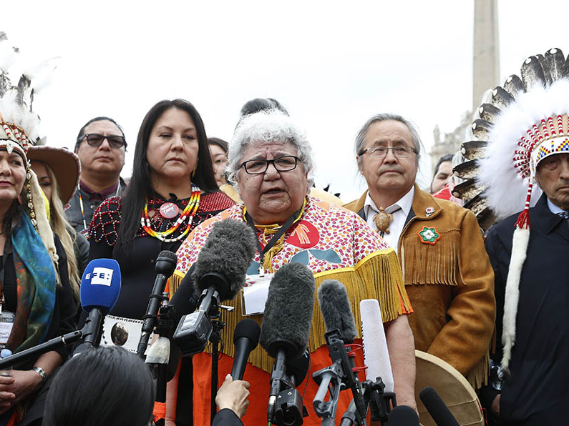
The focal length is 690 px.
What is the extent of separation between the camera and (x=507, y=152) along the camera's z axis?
172 inches

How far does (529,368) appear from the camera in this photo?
378cm

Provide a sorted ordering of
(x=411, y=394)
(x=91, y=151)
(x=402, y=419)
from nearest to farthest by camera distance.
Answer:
(x=402, y=419)
(x=411, y=394)
(x=91, y=151)

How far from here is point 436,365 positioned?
3.57 meters

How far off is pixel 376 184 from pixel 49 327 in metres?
2.15

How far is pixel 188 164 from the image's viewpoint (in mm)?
4328

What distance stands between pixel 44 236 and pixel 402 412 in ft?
8.40

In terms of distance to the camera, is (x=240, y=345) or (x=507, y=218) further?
(x=507, y=218)

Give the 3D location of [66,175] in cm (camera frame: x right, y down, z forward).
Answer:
(-156, -27, 490)

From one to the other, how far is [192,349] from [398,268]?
144 centimetres

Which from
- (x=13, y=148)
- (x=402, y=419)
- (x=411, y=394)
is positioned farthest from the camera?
(x=13, y=148)

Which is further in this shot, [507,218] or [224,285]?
[507,218]

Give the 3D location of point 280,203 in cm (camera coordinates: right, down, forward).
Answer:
(-2, -5, 327)

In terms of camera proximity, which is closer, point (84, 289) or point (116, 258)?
point (84, 289)

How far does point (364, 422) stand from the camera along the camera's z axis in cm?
224

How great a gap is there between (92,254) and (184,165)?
0.78 meters

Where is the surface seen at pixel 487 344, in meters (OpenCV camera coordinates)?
(1.14, 0.75, 3.95)

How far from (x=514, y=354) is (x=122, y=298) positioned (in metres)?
2.22

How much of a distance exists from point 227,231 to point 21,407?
70.1 inches

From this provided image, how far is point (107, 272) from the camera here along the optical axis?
2451 mm

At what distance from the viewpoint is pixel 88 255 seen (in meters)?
4.23

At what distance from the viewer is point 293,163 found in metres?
3.33

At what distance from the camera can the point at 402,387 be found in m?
3.12
